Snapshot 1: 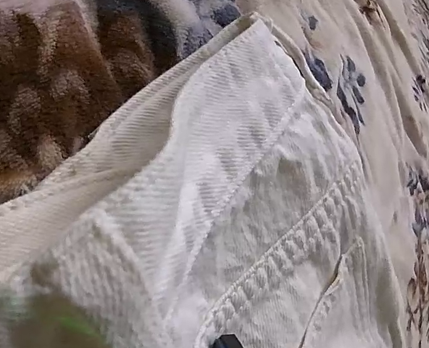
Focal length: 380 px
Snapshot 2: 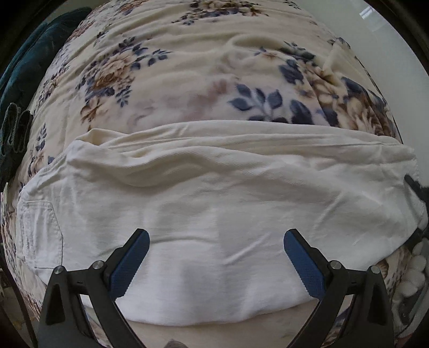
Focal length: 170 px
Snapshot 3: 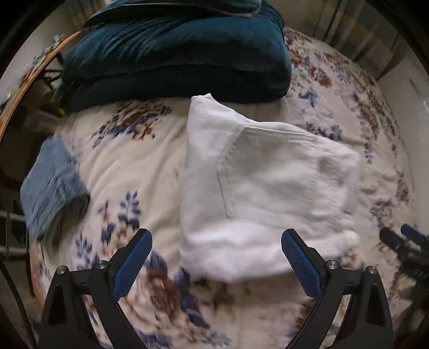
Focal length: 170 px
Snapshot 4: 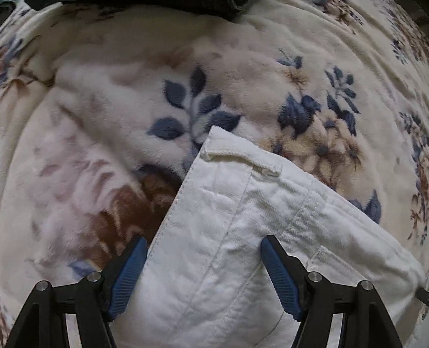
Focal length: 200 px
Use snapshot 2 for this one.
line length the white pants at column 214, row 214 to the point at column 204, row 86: 158 millimeters
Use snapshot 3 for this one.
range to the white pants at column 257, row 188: 245 millimeters
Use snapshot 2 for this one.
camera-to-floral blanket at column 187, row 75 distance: 195 millimeters
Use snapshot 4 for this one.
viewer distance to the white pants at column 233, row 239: 128 millimeters
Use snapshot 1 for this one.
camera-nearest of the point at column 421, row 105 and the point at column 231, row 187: the point at column 231, row 187
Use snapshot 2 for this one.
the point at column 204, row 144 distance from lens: 164 millimeters
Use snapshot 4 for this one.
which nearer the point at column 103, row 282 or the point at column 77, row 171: the point at column 103, row 282
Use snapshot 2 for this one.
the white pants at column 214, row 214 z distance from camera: 156 millimeters
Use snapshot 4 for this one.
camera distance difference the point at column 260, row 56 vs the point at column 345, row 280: 48 millimeters
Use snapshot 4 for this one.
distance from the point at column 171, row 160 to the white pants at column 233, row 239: 76 millimeters
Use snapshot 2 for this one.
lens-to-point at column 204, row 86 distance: 190 millimeters
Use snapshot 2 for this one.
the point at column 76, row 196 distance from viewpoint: 174 millimeters
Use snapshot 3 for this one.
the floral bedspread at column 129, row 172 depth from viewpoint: 389 millimeters
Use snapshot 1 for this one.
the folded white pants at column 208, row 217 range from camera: 121 millimeters
